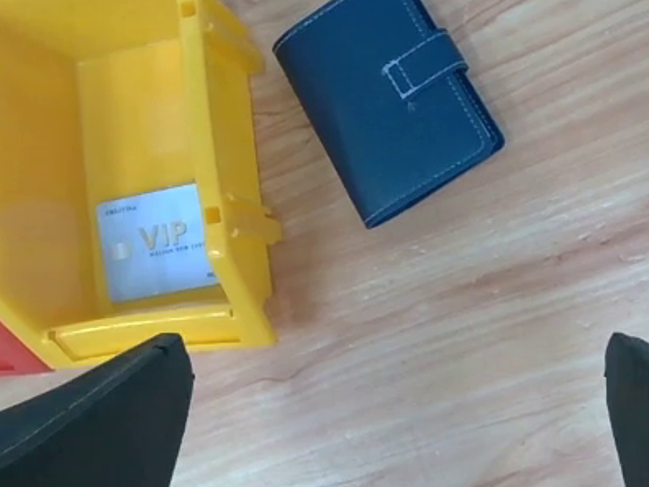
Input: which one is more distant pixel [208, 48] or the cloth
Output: No cloth in view, so I can't say.
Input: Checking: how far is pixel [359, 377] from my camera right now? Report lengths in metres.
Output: About 0.348 meters
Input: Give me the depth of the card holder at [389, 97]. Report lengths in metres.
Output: About 0.333 meters
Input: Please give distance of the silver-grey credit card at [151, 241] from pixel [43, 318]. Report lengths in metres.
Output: About 0.066 meters
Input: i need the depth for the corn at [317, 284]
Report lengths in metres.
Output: I don't see any corn in this image.
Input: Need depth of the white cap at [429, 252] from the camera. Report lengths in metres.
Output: No white cap in view, so I can't say.
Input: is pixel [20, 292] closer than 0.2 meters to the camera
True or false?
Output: False
